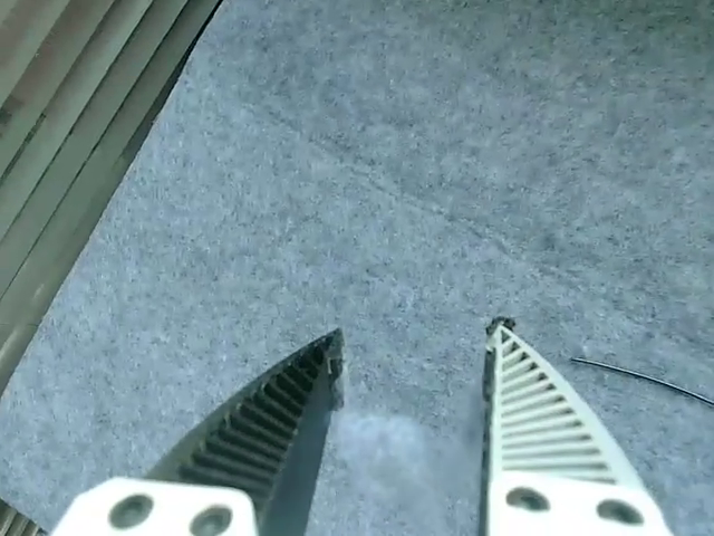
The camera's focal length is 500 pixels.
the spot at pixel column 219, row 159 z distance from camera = 13.0 in
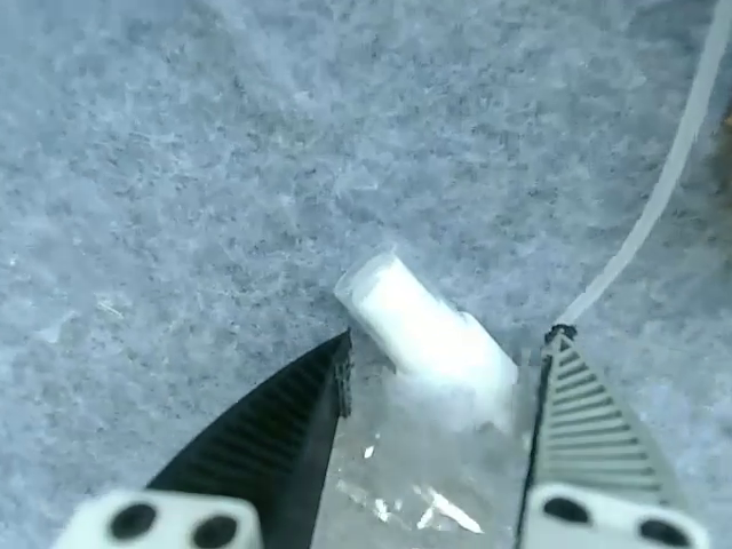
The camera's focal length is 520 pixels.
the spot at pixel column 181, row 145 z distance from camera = 4.3 in
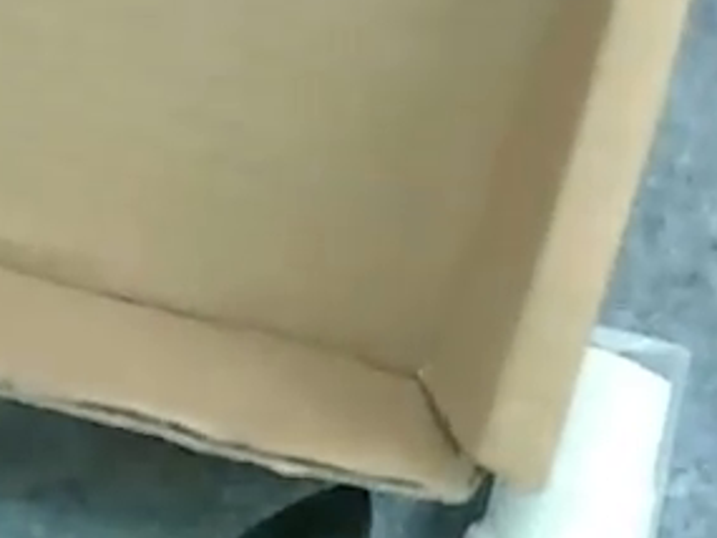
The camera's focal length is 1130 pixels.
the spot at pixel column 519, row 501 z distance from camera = 4.5 in
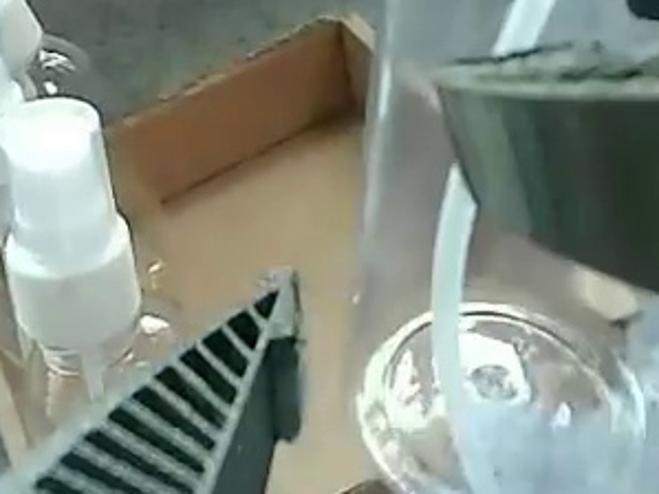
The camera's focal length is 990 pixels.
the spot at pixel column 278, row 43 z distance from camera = 13.2 in
